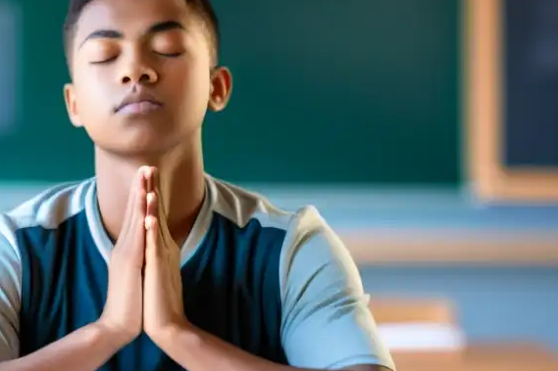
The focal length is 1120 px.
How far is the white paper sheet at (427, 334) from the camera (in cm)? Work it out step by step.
Edges: (380, 336), (465, 336)
Physical size ≈ 20.5 cm
Size in pixels = 465 - 380 = 85 px
Depth = focal length · physical size / size in pixels = 1120 · 20.5 / 85 = 270.1 cm
